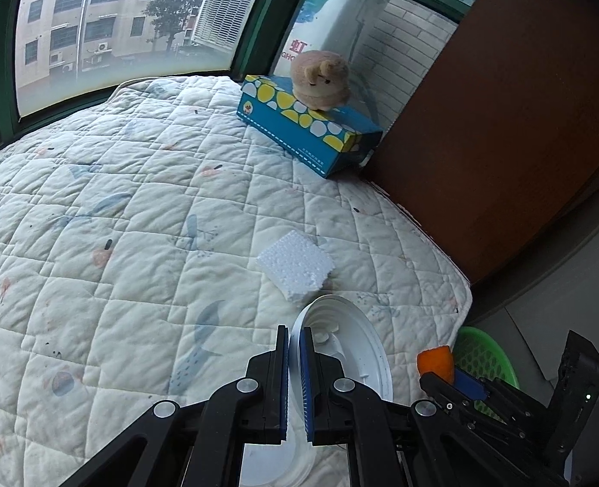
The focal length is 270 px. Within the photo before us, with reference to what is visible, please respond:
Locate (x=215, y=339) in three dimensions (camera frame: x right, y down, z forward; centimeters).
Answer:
(-7.1, 8.0, 20.5)

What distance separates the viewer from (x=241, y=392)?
2.77 inches

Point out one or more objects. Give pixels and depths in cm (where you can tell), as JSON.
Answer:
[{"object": "clear plastic lid", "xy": [354, 355]}, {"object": "quilted bed", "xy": [119, 241], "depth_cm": 22.4}, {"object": "peel", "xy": [435, 358], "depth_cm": 19.3}, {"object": "green mesh basket", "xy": [484, 355]}]

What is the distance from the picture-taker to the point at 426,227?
1.441 feet

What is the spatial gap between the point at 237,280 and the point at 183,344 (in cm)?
8.2

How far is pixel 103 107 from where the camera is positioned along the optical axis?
14.06 inches

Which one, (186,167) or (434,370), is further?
(186,167)

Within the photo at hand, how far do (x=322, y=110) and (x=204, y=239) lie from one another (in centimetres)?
25.4

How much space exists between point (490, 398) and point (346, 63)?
1.410 ft

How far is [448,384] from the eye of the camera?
16.7cm

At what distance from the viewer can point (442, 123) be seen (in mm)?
345

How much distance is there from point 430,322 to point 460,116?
1.015 feet

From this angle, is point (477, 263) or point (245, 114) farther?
point (245, 114)

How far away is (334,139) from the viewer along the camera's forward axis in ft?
1.188

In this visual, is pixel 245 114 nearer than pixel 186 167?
No

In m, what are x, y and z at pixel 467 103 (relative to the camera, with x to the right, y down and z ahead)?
(0.255, -0.219, 0.302)

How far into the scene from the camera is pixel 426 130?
1.205ft

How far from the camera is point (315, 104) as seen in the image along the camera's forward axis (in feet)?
1.152
